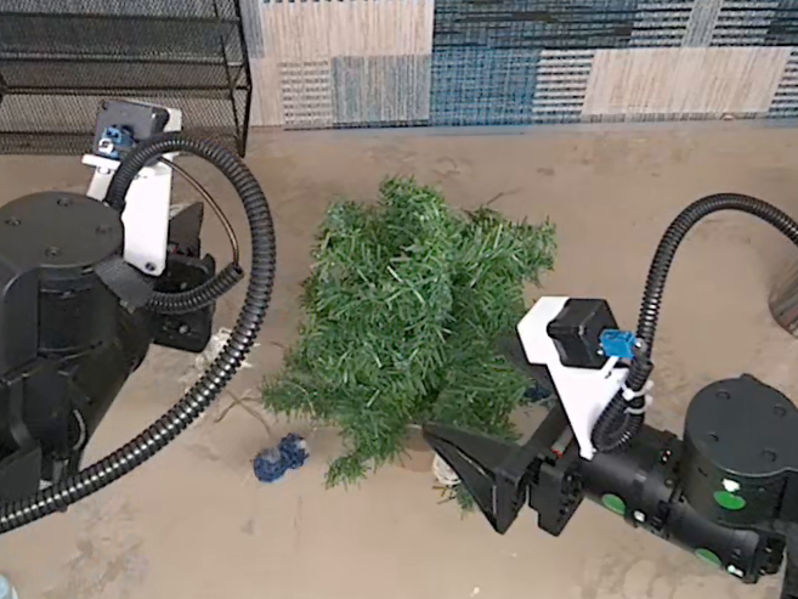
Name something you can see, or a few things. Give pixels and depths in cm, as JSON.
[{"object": "black wire shelf rack", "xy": [52, 17], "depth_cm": 113.1}]
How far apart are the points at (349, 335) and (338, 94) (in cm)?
60.5
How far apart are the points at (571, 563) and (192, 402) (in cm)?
63.1
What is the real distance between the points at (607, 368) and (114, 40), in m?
0.842
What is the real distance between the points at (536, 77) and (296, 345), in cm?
63.1
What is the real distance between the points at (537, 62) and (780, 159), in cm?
34.7
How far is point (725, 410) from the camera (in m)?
0.470
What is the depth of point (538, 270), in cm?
76.9
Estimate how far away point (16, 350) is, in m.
0.391
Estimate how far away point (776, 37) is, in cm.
117.6
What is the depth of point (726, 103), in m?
1.258
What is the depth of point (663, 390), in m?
0.996
